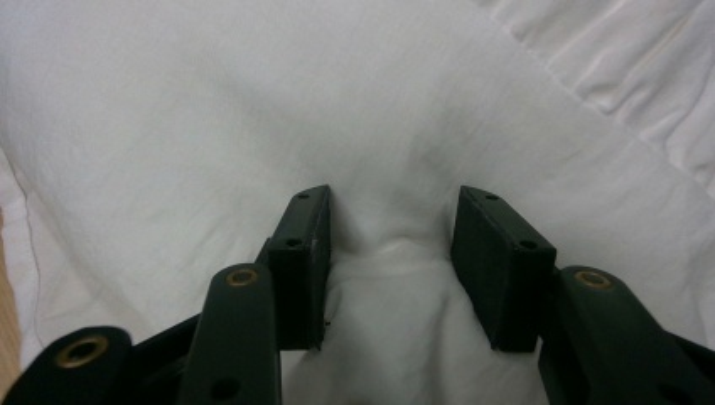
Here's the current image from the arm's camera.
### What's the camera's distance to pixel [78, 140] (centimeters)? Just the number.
16.7

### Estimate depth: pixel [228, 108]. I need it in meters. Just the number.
0.166

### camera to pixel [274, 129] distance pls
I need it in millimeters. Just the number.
161

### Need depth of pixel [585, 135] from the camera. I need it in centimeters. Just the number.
14.6

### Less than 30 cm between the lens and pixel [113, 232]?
Yes.

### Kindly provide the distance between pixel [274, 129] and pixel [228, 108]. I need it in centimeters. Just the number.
2.5

